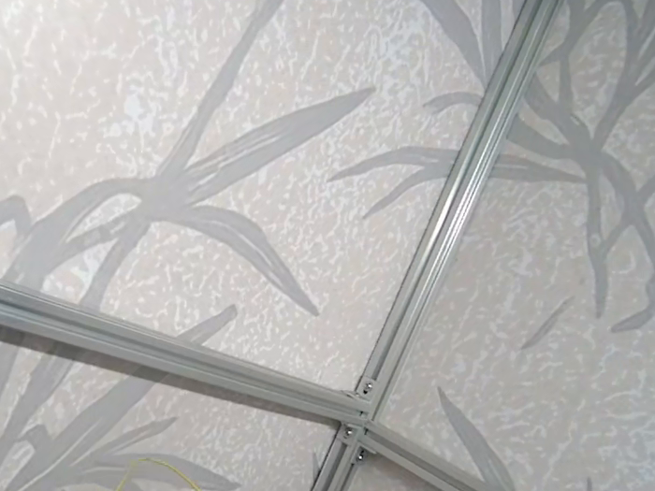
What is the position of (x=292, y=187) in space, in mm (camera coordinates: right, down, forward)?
(-44, -56, 720)

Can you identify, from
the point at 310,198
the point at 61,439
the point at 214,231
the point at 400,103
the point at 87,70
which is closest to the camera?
the point at 87,70

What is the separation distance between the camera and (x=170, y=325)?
24.98 inches

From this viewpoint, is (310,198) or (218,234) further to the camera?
(310,198)

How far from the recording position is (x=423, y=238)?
910 millimetres

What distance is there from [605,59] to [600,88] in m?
0.033

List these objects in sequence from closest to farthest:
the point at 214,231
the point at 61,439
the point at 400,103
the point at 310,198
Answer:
1. the point at 61,439
2. the point at 214,231
3. the point at 310,198
4. the point at 400,103

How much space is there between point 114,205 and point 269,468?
0.410 meters

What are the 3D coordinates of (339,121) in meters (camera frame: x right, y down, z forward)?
(0.004, -0.123, 0.747)

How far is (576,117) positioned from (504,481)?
0.411m

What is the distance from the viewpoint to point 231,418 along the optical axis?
0.732 m

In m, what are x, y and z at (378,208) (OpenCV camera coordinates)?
(0.053, -0.038, 0.833)

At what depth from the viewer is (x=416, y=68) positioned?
0.817 m

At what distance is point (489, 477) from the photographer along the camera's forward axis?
79.0 centimetres

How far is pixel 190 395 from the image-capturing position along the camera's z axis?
677mm

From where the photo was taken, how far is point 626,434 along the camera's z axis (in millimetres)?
737

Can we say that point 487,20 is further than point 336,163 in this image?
Yes

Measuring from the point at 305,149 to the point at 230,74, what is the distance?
0.127 metres

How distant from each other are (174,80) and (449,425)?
520mm

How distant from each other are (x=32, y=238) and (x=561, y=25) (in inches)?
28.03

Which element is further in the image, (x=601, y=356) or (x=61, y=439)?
(x=601, y=356)

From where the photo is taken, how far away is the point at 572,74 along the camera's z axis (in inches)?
35.57

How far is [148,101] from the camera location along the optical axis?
56.4 cm
